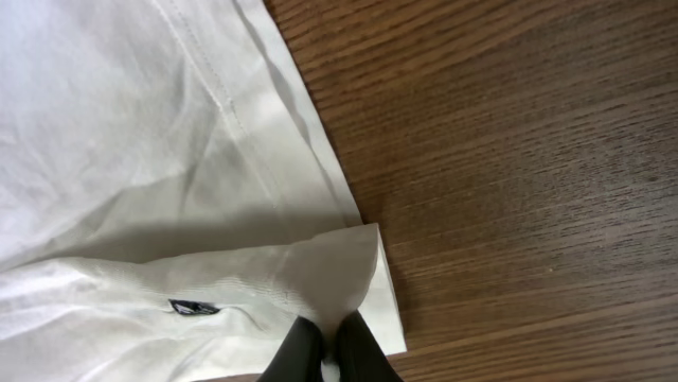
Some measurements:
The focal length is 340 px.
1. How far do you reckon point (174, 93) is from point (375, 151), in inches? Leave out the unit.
3.3
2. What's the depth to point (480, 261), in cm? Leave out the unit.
14.7
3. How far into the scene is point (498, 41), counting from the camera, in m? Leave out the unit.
0.116
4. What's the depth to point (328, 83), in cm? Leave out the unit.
12.8
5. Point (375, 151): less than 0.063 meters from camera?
no
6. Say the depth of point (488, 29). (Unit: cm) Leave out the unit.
11.5
